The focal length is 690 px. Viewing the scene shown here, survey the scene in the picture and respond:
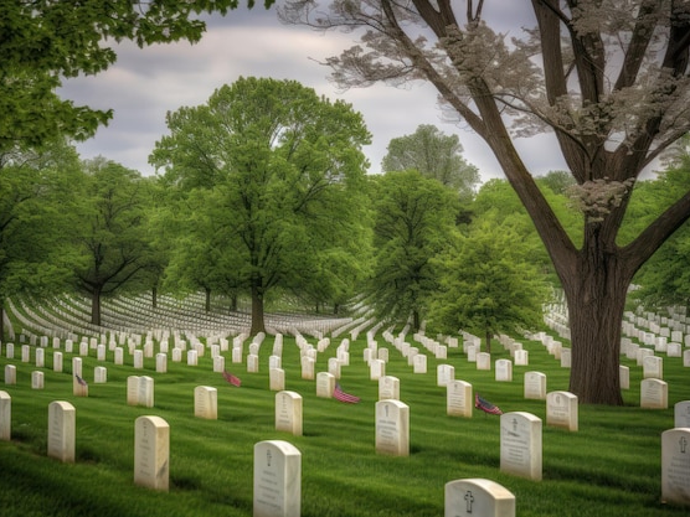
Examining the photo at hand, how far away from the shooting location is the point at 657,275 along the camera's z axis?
3491 cm

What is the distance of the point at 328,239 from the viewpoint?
35.9m

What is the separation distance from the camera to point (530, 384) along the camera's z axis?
50.6 feet

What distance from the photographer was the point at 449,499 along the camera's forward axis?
529 cm

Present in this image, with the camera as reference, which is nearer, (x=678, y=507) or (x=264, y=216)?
(x=678, y=507)

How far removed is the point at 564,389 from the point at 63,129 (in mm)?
12546

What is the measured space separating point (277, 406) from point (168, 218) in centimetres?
2534

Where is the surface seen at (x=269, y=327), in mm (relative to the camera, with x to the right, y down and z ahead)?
(-4425, 4093, 40423)

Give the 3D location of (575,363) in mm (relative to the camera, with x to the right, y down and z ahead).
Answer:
(4812, 2205, 14319)

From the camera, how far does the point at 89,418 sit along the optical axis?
36.2ft

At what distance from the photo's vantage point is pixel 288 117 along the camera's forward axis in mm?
36917

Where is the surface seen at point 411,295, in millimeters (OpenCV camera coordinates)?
(3826, 2144, 39518)

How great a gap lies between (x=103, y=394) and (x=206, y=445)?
25.3 feet

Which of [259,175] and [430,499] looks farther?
[259,175]

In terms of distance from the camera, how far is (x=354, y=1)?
13.4 m

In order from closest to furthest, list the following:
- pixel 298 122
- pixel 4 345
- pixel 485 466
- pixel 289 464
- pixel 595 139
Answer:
pixel 289 464 < pixel 485 466 < pixel 595 139 < pixel 4 345 < pixel 298 122

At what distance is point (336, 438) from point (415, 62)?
24.6ft

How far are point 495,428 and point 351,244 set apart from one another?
79.7 ft

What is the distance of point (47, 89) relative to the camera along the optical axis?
10.9 meters

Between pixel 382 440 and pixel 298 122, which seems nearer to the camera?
pixel 382 440

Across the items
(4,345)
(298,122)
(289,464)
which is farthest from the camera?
(298,122)

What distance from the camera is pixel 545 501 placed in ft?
23.2

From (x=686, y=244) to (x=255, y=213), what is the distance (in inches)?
828
